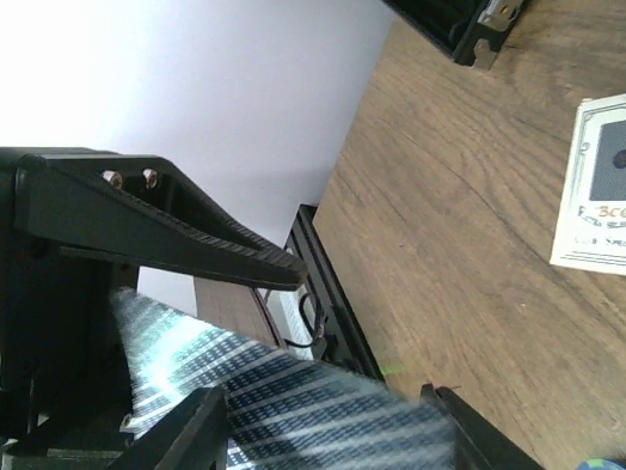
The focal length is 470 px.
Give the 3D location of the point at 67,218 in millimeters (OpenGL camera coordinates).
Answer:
(-65, 4, -122)

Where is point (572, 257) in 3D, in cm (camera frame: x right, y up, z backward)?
(13.7, -1.2, -24.4)

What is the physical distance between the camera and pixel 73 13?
1.572 ft

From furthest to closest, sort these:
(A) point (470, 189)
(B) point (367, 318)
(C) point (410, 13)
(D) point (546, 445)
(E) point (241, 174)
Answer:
(E) point (241, 174) > (B) point (367, 318) > (C) point (410, 13) > (A) point (470, 189) > (D) point (546, 445)

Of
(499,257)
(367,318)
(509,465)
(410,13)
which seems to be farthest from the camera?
(367,318)

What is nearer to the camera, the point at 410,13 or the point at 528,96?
the point at 528,96

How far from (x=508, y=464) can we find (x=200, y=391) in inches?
2.13

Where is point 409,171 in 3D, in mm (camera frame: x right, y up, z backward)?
(90, 59, -435)

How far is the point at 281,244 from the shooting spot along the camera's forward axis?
720 mm

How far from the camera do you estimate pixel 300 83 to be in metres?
0.58

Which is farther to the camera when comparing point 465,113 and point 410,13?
point 410,13

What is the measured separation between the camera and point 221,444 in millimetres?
93

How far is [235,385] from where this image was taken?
0.10m

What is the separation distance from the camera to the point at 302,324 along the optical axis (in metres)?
0.60

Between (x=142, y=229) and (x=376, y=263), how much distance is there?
1.163ft

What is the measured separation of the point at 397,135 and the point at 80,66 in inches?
13.78

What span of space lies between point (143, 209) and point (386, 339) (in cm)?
33.5

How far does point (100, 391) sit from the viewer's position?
0.17m

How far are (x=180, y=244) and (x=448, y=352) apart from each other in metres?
0.27

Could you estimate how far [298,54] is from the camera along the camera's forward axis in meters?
0.56

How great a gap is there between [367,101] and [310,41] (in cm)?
10.0

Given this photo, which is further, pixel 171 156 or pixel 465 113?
pixel 171 156

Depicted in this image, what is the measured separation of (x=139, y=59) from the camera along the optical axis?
51.9 centimetres
